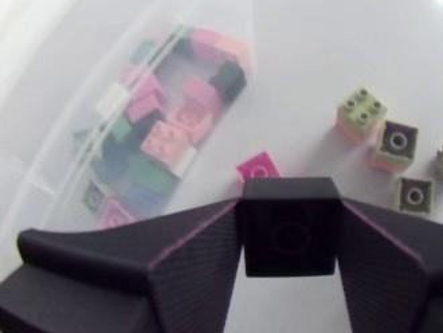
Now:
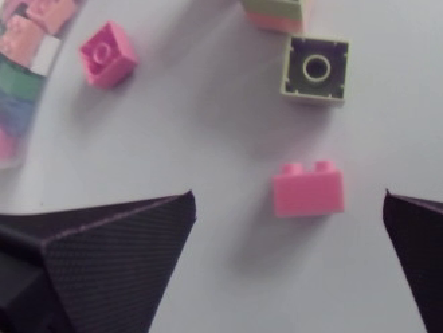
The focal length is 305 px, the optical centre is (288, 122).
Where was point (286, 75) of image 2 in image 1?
[399, 201]
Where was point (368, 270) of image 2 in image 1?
hidden
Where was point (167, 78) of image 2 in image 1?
hidden
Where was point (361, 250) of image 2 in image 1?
hidden
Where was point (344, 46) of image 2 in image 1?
[429, 183]
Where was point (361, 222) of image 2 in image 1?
hidden
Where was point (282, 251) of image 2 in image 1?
hidden
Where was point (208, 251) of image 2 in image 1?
[336, 315]
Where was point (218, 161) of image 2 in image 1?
hidden
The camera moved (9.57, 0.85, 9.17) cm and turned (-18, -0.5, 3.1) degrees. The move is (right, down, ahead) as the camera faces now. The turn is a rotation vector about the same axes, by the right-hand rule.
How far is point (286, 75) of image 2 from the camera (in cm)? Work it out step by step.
Match in image 1: (399, 201)
Lens distortion: too large to triangulate
Depth ≈ 14.8 cm
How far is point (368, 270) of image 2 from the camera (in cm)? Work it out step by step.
Match in image 1: hidden, so can't triangulate
Depth ≈ 15.4 cm
